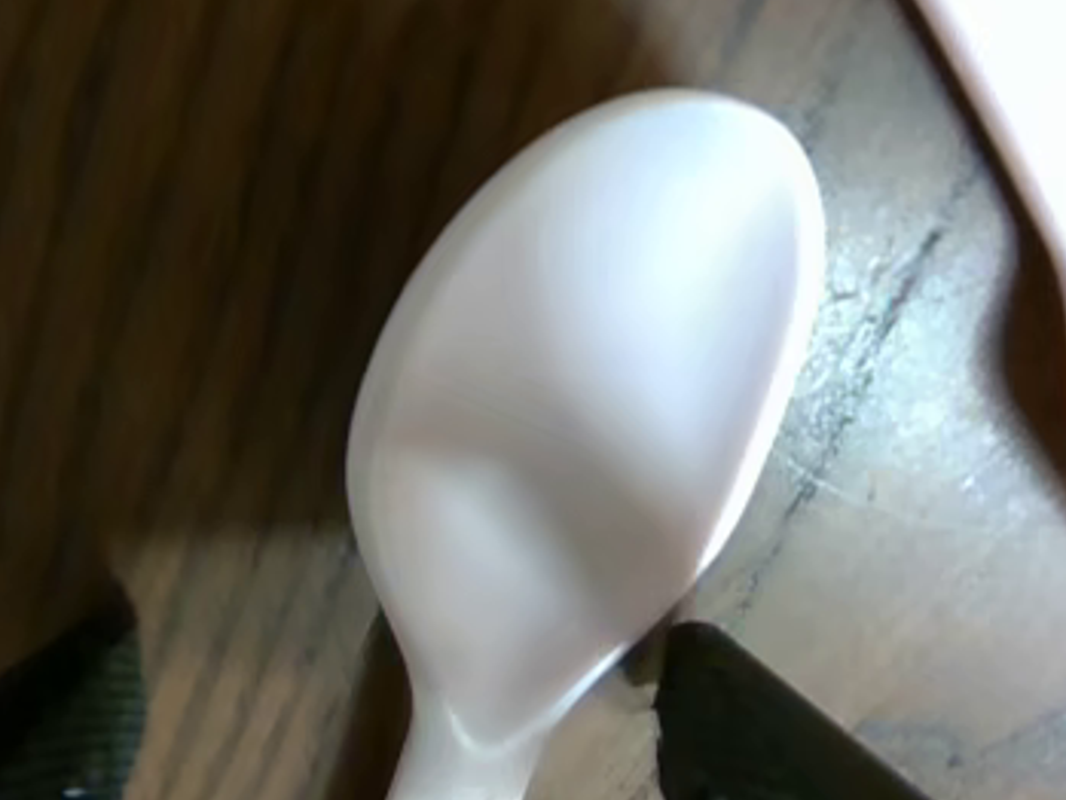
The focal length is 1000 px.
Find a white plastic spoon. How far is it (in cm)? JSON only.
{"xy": [591, 349], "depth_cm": 7.3}
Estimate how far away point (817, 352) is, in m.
0.083
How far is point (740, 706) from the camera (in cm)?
7.6
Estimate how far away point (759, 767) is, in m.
0.072
